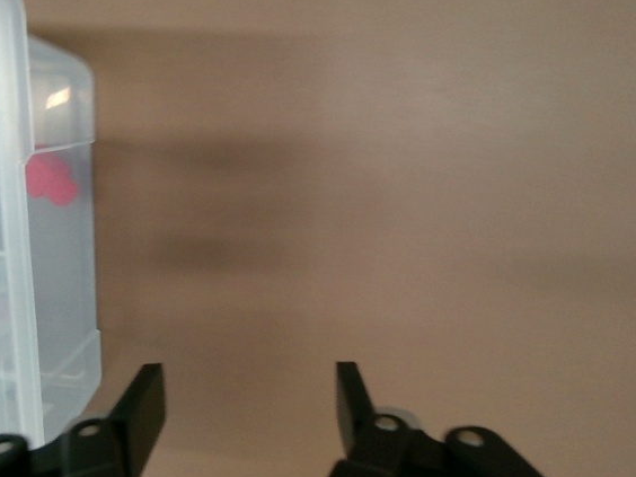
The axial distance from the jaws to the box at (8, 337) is 94 millimetres.
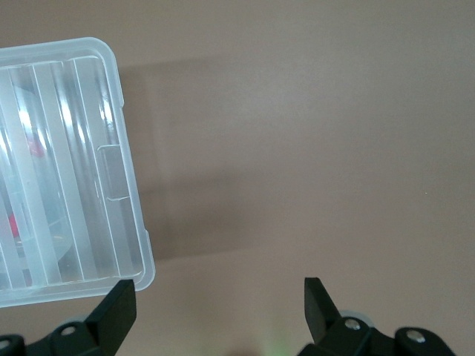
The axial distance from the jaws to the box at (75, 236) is 296 millimetres.
